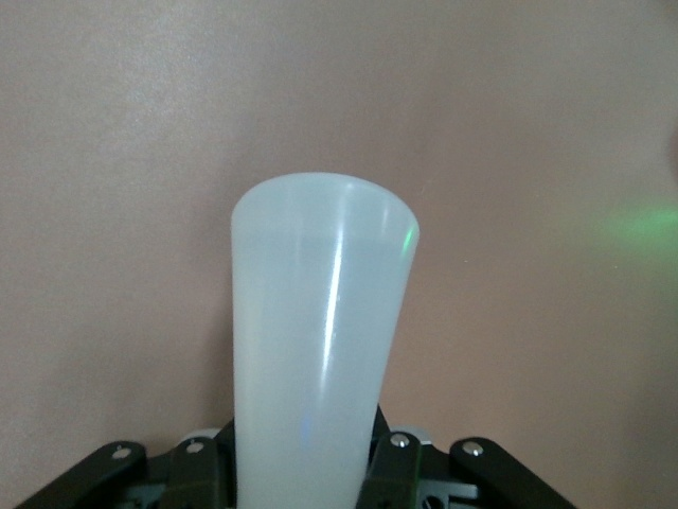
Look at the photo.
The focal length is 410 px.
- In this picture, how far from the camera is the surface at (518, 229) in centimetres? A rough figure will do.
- 34 centimetres
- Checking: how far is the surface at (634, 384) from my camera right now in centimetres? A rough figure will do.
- 40 centimetres
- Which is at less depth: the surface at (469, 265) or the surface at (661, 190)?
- the surface at (469, 265)
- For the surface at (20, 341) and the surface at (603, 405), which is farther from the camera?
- the surface at (603, 405)
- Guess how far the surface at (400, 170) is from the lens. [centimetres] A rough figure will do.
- 30 centimetres
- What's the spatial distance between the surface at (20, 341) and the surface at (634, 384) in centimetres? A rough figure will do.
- 50 centimetres
